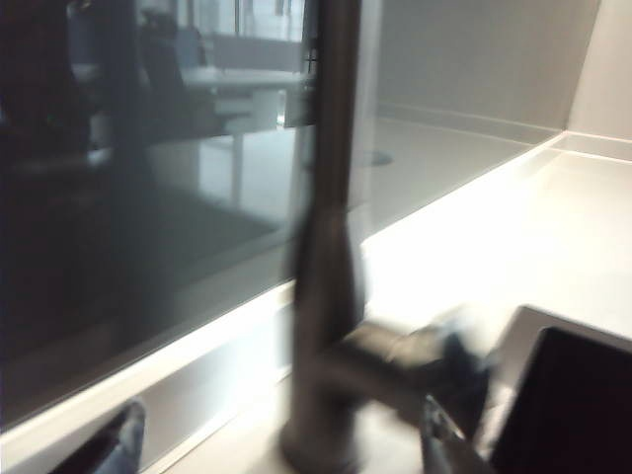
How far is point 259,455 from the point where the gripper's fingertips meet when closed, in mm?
164

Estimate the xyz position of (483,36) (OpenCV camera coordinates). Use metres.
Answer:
(0.170, -0.217, 0.483)

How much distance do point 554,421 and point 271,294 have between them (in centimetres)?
27.2

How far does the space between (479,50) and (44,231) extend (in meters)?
0.46

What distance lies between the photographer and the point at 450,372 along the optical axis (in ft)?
0.57

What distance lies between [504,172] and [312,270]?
22.44 inches

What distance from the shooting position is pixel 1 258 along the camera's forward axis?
16.1 centimetres

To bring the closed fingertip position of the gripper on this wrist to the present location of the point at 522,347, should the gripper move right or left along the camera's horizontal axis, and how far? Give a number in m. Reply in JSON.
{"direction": "right", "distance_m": 0.161}

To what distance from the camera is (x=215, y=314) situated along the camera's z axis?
0.832 feet

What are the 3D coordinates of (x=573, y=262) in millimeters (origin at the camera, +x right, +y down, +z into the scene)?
(300, 29, 543)

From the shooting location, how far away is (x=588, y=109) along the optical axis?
1.13 metres

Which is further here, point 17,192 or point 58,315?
point 58,315

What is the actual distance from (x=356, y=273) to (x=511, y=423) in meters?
0.17

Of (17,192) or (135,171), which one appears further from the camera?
(135,171)

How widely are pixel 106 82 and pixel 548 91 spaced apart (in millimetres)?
812

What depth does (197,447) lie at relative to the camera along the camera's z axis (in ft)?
0.78

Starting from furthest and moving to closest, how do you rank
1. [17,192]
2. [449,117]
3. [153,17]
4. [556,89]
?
[556,89] > [449,117] > [153,17] > [17,192]

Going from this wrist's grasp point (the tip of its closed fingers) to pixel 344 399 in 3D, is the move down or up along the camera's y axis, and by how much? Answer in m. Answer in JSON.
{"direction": "down", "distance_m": 0.037}

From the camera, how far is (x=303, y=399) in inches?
8.46

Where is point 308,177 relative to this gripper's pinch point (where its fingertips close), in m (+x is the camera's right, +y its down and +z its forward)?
(0.003, -0.063, 0.088)

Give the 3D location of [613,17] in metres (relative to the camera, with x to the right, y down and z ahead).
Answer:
(0.677, -0.517, 1.045)

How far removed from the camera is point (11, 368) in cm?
17.5

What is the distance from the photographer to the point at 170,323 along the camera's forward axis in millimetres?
233

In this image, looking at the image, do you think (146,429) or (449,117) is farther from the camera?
(449,117)

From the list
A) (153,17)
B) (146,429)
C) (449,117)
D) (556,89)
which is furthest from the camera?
(556,89)

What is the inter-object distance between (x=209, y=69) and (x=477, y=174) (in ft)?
1.55

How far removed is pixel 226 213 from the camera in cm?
24.3
